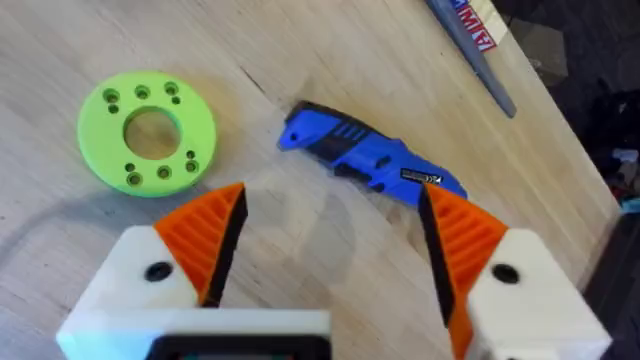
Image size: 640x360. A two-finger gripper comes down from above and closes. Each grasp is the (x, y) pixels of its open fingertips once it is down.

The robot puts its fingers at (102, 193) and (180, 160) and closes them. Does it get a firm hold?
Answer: No

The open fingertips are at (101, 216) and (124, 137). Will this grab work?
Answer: No

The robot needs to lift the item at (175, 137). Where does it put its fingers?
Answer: [[76, 169], [212, 176]]

